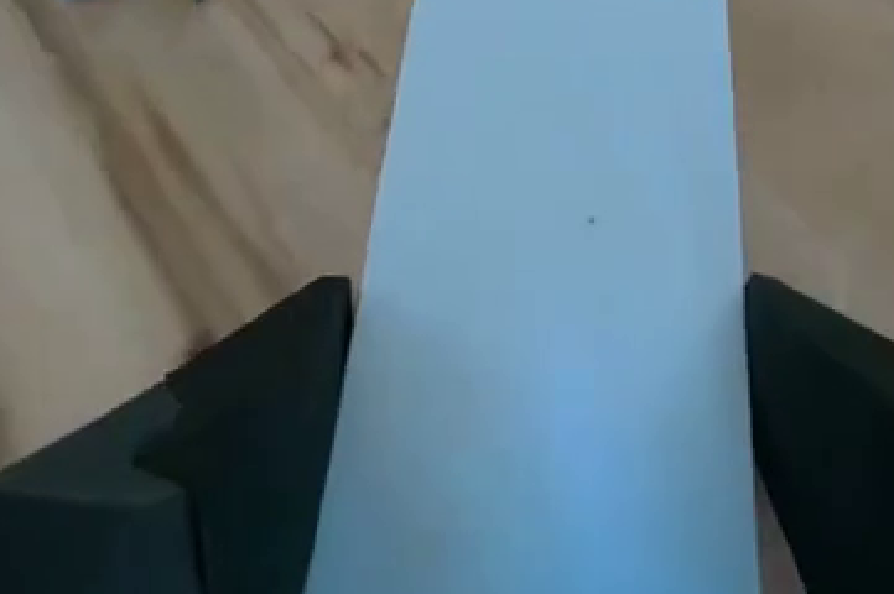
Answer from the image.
Q1. Fingertips to the white strip at pixel (538,503), what's the distance?
A. 0.03 m
B. 0.05 m
A1. A.

